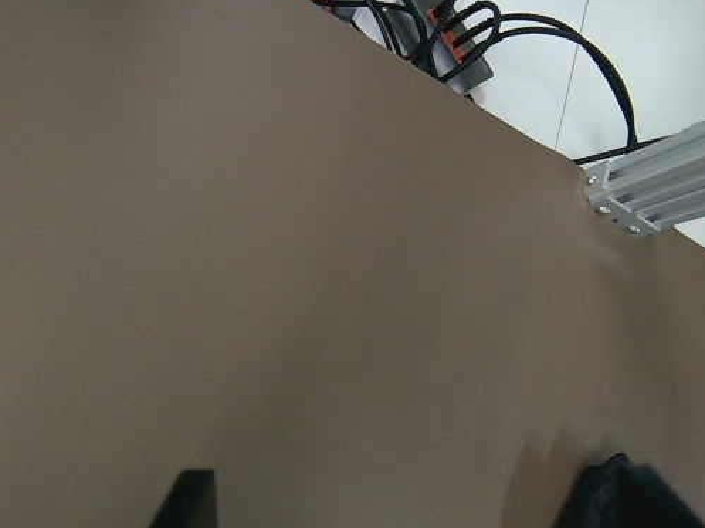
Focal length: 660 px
Q1. What distance is point (535, 88) from the camera at?
A1. About 0.635 metres.

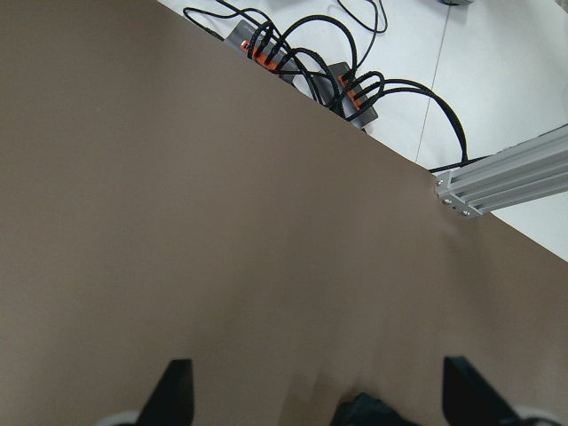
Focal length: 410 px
Q2. What distance is point (492, 272) from the camera at?
A2. About 0.527 metres.

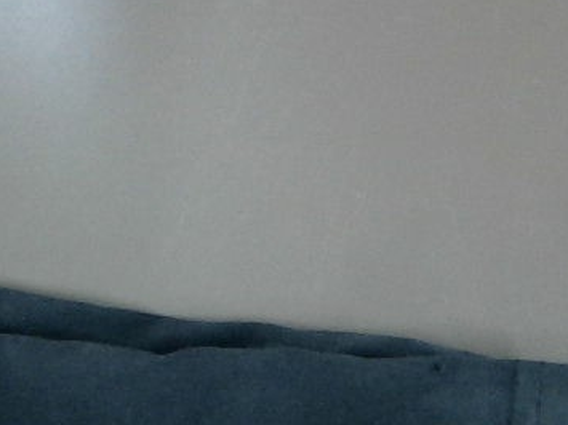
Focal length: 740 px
Q3. What distance is point (194, 192) from the camera at?
A3. About 0.226 metres.

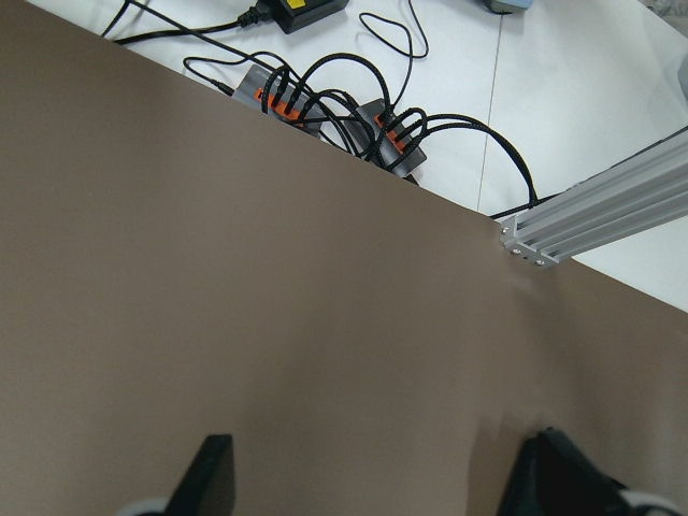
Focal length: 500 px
Q4. What distance is point (171, 213) from the camera at?
A4. About 0.391 metres.

